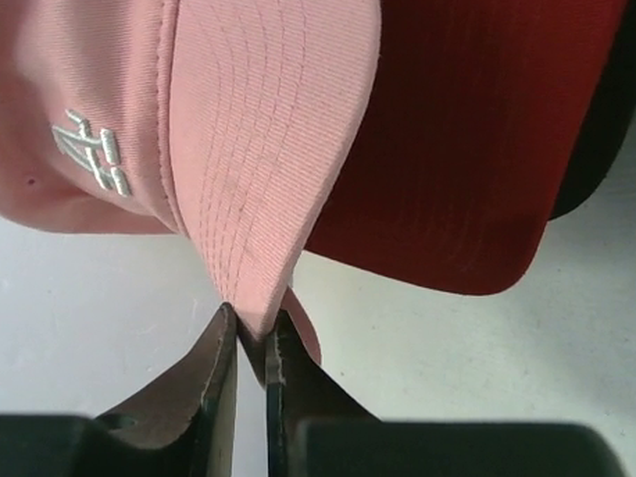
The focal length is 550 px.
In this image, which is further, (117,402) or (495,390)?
(117,402)

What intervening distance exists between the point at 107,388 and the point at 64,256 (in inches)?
8.10

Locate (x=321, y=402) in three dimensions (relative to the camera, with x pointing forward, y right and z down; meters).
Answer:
(0.084, 0.000, 0.026)

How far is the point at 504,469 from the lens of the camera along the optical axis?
0.107 ft

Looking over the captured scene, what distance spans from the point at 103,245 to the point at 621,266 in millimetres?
720

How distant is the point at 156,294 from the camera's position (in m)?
0.80

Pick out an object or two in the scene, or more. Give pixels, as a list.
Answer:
- red hat (460, 103)
- pink hat (253, 103)
- black hat (633, 88)

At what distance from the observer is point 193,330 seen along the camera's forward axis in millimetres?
816

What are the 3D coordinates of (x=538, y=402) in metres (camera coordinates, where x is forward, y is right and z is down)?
(0.249, 0.099, 0.074)

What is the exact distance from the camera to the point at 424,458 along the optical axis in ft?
0.11

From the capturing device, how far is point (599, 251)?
218 millimetres

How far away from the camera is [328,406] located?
82 mm

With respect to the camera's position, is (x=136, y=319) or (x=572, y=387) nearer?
(x=572, y=387)

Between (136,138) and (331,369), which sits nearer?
(136,138)

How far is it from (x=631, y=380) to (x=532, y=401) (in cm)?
6.0

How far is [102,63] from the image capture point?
133 mm

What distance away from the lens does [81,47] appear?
131 millimetres

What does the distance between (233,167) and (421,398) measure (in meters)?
0.28
